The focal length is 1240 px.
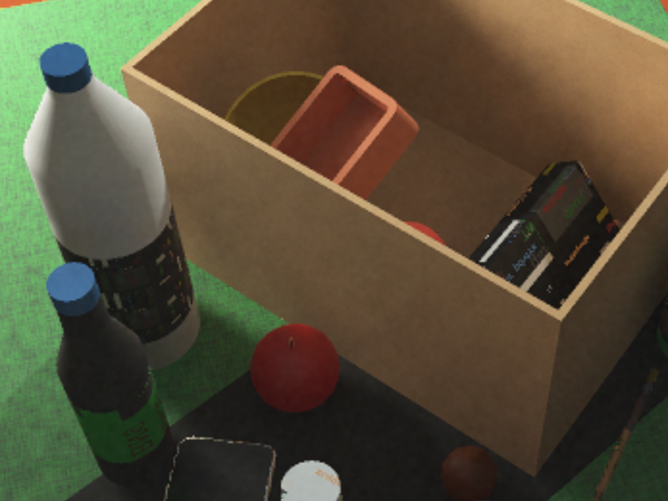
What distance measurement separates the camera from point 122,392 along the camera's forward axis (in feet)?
2.84

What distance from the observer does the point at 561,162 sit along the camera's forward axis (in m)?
1.04

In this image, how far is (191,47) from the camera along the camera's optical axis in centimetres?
97.8

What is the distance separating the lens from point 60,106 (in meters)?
0.82

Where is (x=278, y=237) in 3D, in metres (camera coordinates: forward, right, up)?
(0.954, -0.042, 0.010)

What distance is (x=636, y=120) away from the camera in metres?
0.99

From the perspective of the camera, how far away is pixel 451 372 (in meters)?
0.92

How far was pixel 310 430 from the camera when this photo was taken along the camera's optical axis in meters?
0.99

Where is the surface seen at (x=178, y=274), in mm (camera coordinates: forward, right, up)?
(973, -120, -19)

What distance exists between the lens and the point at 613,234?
1.05m
